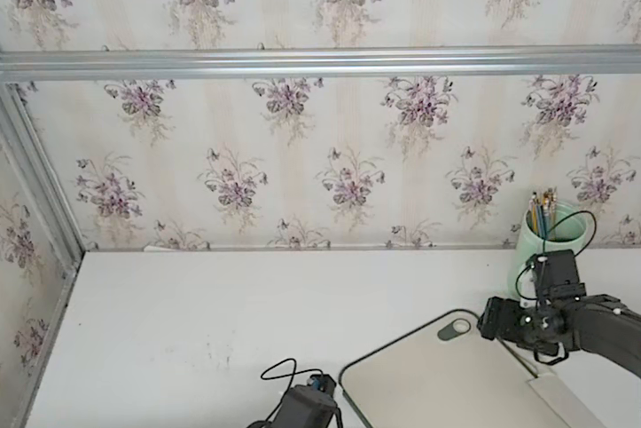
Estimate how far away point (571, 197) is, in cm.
119.4
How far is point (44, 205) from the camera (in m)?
1.146
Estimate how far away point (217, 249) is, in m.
1.255
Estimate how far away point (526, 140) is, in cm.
111.4
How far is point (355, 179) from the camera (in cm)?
117.1
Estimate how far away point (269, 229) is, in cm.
123.5
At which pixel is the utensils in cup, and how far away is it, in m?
(543, 207), 1.049 m
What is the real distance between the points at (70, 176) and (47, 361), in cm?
33.0
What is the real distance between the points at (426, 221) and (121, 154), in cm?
56.0
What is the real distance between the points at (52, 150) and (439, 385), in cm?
77.2
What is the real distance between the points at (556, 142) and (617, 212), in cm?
21.4
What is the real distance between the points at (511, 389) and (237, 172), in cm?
60.3
